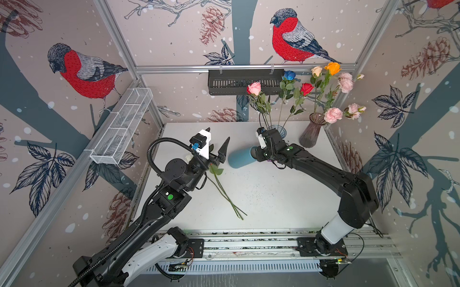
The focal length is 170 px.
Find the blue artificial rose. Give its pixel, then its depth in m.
(286, 93), 0.871 m
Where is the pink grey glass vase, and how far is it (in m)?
(308, 138), 1.071 m
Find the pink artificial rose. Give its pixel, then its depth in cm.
(258, 101), 84.5 cm
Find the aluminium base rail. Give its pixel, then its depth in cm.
(261, 245), 76.0 cm
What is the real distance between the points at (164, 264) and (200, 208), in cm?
25.7
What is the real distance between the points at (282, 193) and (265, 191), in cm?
8.8
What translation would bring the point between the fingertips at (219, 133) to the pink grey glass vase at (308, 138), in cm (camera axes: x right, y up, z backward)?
50.8, -1.6, -46.9
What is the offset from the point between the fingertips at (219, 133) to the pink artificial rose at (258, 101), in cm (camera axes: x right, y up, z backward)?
17.0, 16.1, -24.3
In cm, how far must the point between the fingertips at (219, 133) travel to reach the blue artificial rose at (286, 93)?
46.0
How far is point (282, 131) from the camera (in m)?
0.921
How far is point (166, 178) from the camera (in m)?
0.441
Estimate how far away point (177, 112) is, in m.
1.231
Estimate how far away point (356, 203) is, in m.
0.442
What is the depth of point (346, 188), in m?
0.453
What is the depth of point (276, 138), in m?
0.666
